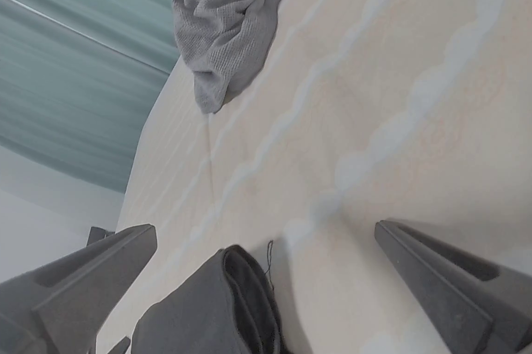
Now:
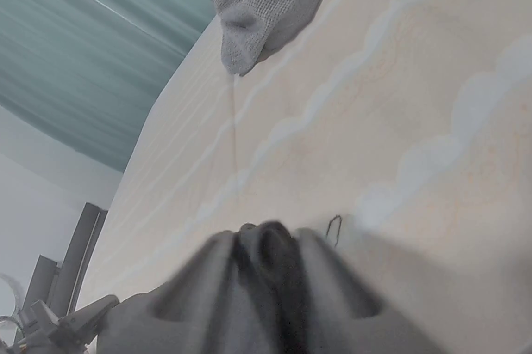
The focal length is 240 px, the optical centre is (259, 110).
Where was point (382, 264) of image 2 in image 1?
[295, 272]
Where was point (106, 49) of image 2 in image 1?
[91, 76]
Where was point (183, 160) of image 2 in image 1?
[175, 188]
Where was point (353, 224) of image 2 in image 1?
[280, 246]
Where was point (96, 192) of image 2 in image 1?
[99, 215]
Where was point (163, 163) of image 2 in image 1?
[159, 190]
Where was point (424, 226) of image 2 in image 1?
[315, 250]
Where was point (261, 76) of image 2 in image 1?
[227, 119]
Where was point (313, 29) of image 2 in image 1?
[262, 79]
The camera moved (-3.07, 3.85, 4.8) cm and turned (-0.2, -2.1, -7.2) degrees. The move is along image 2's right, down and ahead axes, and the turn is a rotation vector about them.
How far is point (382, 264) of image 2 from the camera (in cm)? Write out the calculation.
In image 1: (295, 272)
Lens distortion: too large to triangulate
Estimated depth ≈ 7.0 cm
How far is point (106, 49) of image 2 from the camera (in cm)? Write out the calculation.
In image 1: (91, 76)
Lens distortion: too large to triangulate
Estimated depth ≈ 153.1 cm
